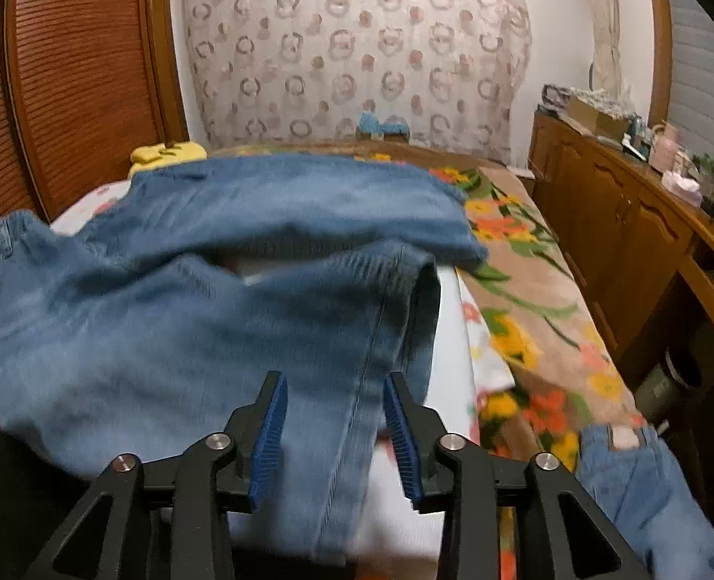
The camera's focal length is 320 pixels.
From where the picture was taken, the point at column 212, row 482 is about 6.0 cm away.
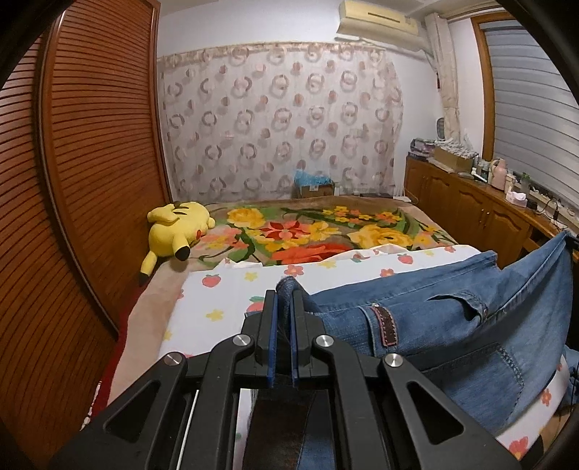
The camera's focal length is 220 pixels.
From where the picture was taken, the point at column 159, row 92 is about 159.9 cm away.
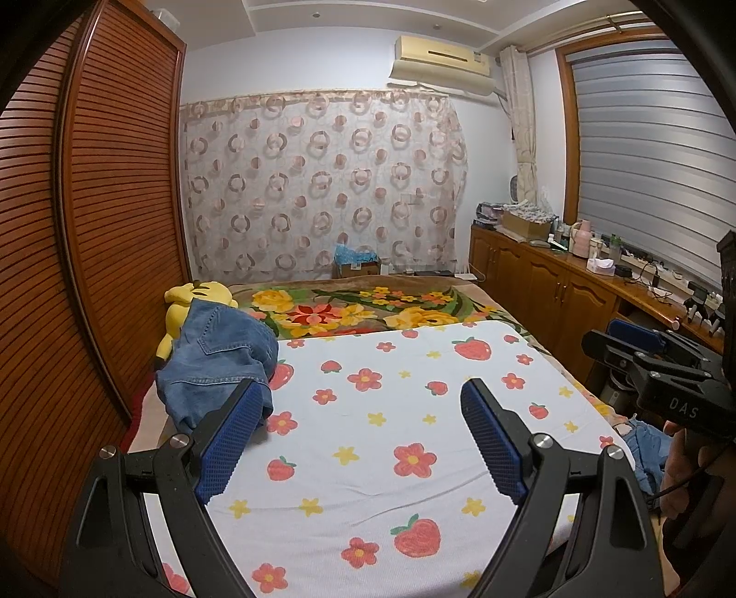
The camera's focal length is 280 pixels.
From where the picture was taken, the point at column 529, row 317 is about 179.9 cm away.
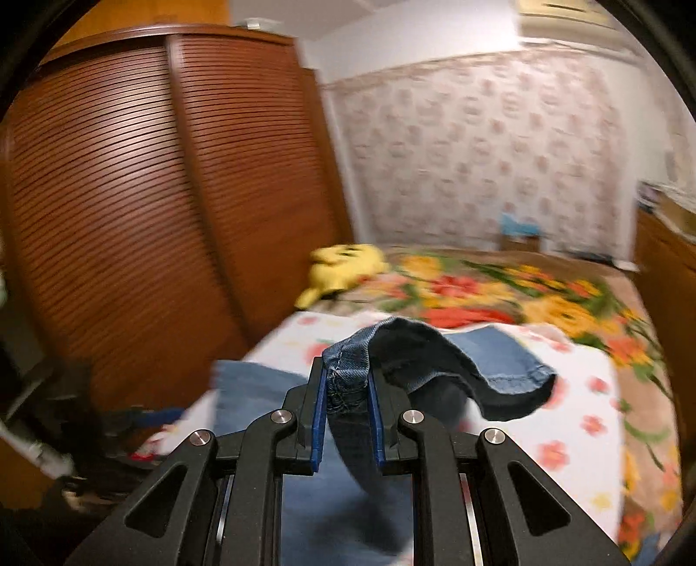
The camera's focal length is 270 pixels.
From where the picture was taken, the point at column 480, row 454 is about 6.5 cm away.
